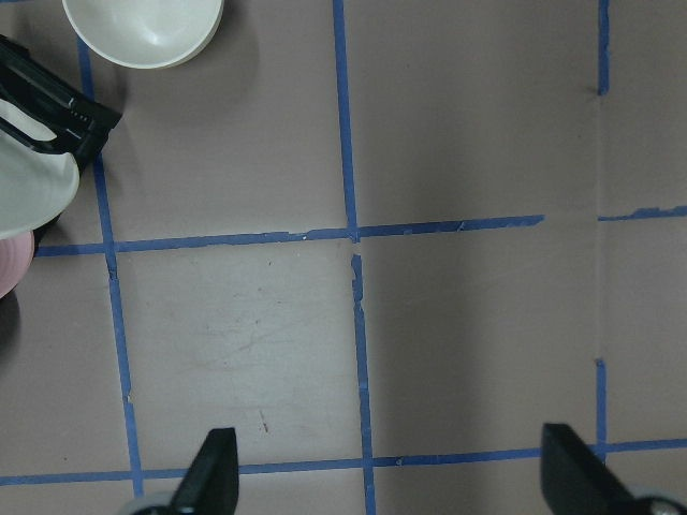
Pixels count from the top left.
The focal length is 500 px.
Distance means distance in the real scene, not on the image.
The point at x=583, y=411 and the point at x=366, y=309 sit about 24.8 centimetres from each other.
Along the camera's viewing axis, the point at x=583, y=411 is 51.6 centimetres out.
The segment joining the point at x=133, y=129 and the point at x=8, y=63 has a length of 10.8 centimetres.
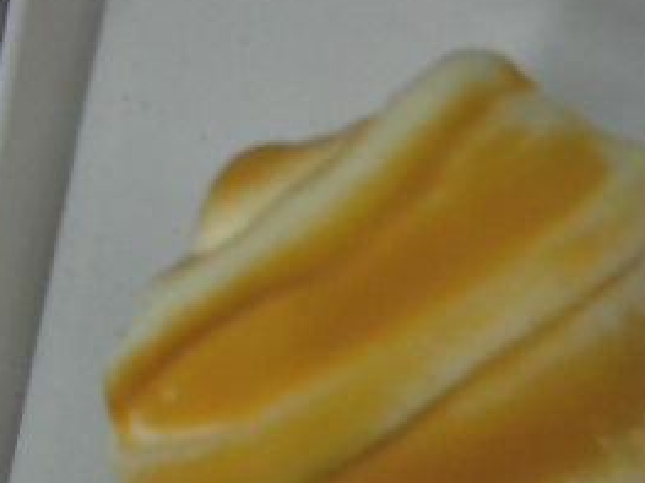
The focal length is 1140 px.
The point at x=567, y=20 and the point at x=199, y=226 sit about 7.8 centimetres from each other.
Along the camera's viewing axis, the point at x=459, y=40 is 17.6 centimetres out.
The segment joining the point at x=643, y=476 and the point at x=459, y=40 has a length of 8.8 centimetres.
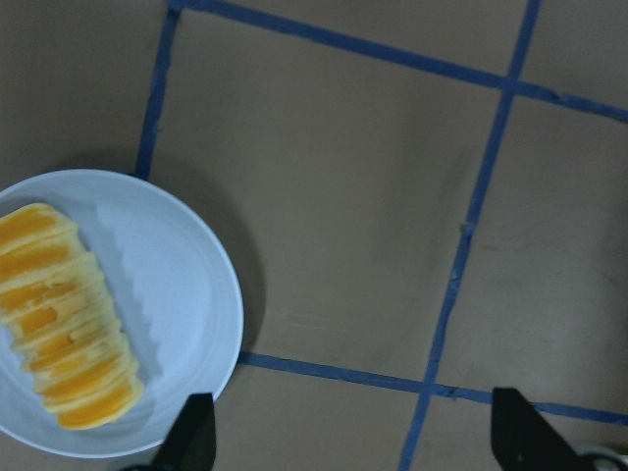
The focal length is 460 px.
The point at x=565, y=451 and the point at x=264, y=293 sit about 25.0 centimetres from each other.
Along the camera's viewing axis, the point at x=264, y=293 is 34.0 centimetres out.
The segment joining the point at x=600, y=287 and the point at x=223, y=373 has a length of 30.1 centimetres.
